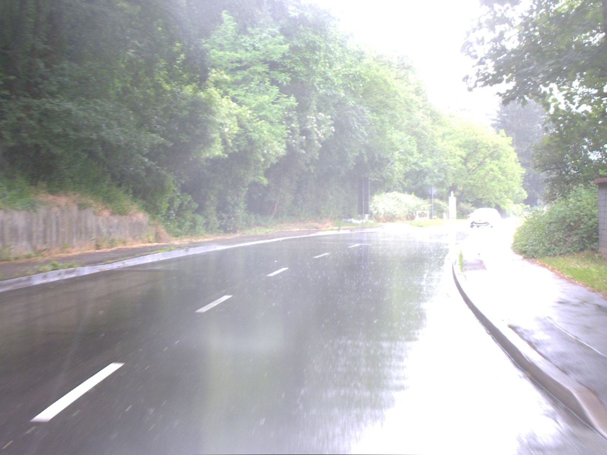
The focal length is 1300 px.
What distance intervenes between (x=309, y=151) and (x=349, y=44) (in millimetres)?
6352

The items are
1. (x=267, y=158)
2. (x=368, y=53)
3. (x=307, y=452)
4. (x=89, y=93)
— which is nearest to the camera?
(x=307, y=452)

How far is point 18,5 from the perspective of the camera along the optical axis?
1265 inches

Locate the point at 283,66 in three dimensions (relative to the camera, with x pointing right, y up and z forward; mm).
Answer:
(-947, 7794, 63130)

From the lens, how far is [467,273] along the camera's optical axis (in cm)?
2582

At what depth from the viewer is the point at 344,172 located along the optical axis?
71240mm

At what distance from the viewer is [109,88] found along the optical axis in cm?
3445

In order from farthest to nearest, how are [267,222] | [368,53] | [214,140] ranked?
1. [368,53]
2. [267,222]
3. [214,140]

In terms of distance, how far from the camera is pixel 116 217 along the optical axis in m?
35.8

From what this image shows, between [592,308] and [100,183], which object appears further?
[100,183]

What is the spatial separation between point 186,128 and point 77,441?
33288 mm

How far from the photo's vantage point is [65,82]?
31.3 meters

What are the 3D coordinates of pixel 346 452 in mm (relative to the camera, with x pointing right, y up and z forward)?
(269, -1396, 8141)

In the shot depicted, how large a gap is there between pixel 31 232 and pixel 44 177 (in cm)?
393

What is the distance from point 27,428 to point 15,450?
767 mm

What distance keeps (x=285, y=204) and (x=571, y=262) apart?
37.6m

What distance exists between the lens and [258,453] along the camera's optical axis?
7.89 meters

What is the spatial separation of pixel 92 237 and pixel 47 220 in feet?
11.7

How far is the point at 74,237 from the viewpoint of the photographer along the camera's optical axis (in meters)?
32.1

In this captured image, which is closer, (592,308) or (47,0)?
(592,308)

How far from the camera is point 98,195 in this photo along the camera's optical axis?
3457cm

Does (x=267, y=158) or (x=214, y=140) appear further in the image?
(x=267, y=158)

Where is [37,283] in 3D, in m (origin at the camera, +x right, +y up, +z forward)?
(-4.64, -0.98, 22.69)
